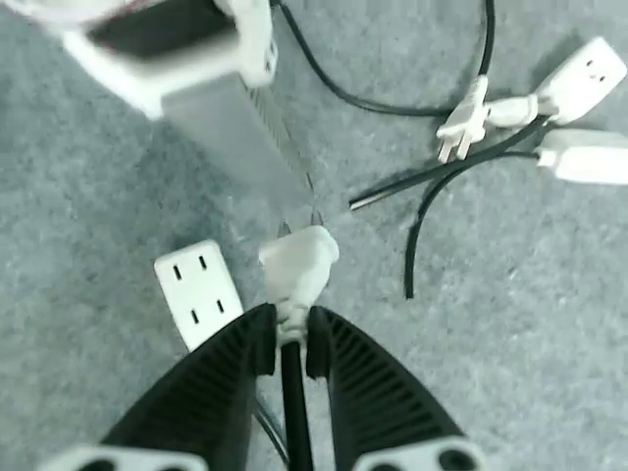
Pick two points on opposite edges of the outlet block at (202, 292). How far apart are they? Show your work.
Physical span ≈ 3.0 cm
Endpoints: (169, 306), (232, 281)
Span in the image = √((232 - 169)² + (306 - 281)²) = 68 px
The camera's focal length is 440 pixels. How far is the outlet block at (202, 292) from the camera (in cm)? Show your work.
Distance = focal length · physical span / span in the image = 440 · 3.0 / 68 = 19.4 cm
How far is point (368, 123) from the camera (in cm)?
24.7
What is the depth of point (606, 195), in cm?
27.1
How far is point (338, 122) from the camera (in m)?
0.244
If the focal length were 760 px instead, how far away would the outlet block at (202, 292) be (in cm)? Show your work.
Distance = focal length · physical span / span in the image = 760 · 3.0 / 68 = 33.5 cm
